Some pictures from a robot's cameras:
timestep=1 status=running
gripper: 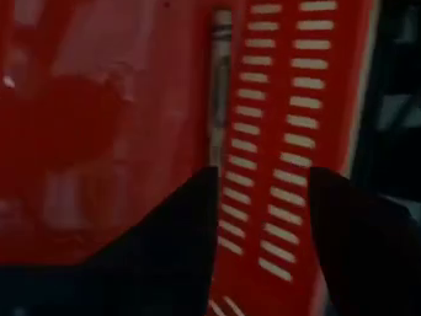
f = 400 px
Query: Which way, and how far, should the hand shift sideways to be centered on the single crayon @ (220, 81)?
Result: Left: 0.016 m
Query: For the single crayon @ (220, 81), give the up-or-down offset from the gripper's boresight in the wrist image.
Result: Up: 0.013 m
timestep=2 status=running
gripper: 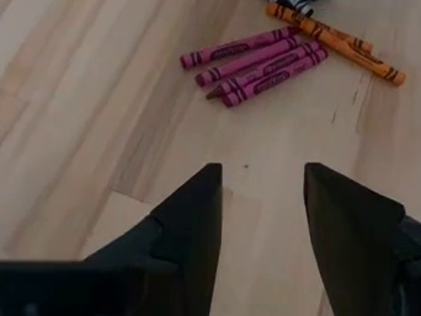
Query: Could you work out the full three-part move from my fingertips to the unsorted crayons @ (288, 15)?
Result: Right: 0.028 m, up: 0.025 m and forward: 0.200 m
